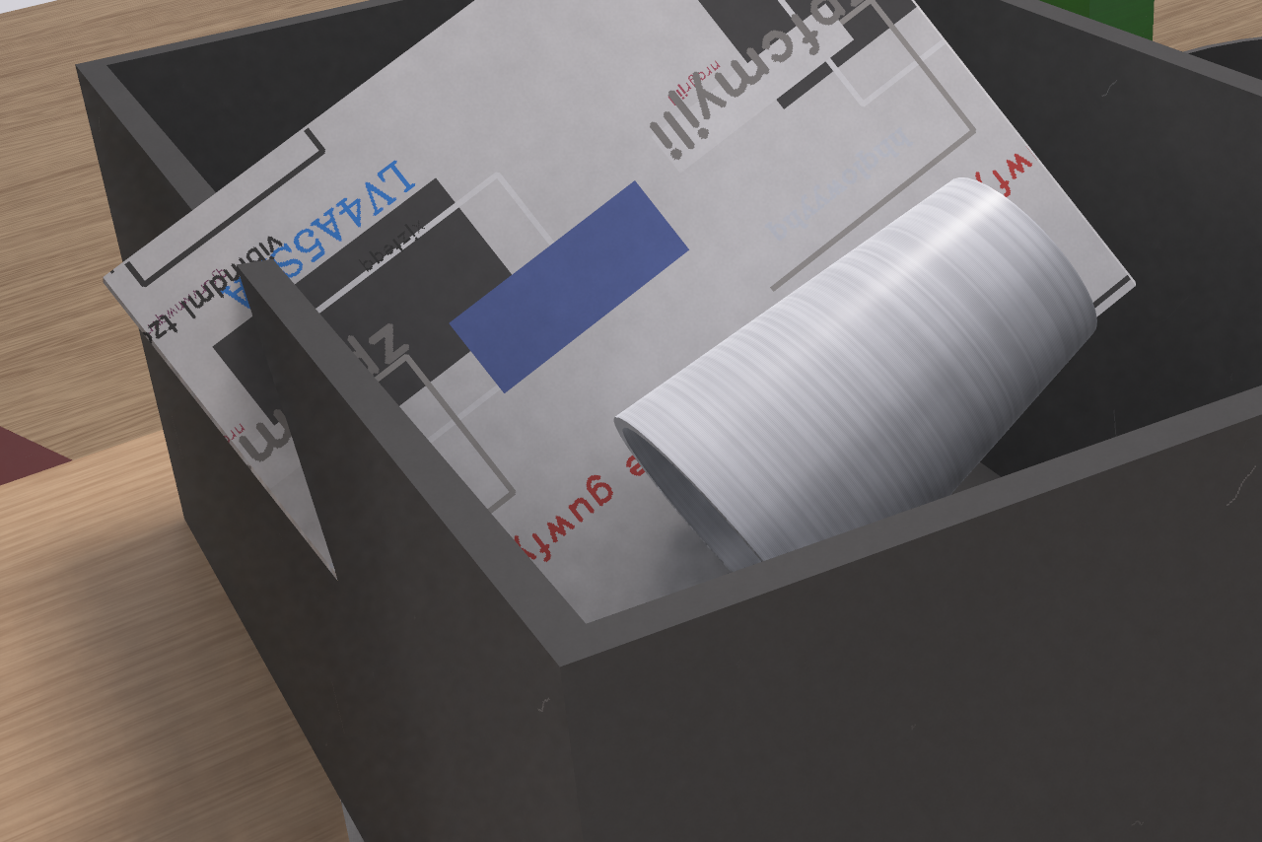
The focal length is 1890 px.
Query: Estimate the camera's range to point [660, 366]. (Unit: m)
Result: 0.45
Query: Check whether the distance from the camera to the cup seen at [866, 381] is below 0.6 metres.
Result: Yes.
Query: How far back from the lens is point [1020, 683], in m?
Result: 0.34
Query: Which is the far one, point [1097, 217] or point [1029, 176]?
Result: point [1097, 217]
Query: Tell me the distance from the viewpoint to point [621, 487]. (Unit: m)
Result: 0.45
